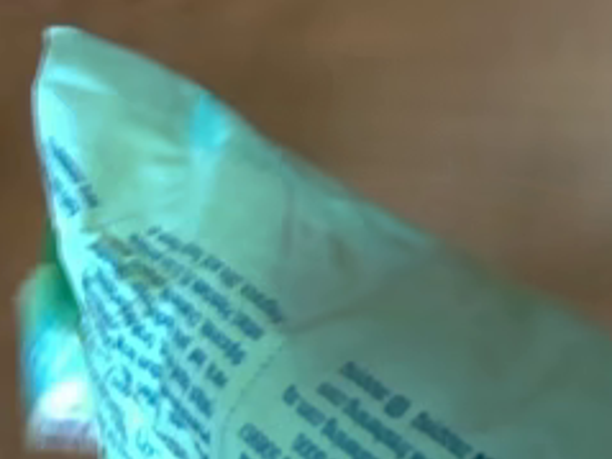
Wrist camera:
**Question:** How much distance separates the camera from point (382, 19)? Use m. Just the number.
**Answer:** 0.361

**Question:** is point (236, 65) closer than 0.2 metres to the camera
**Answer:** no

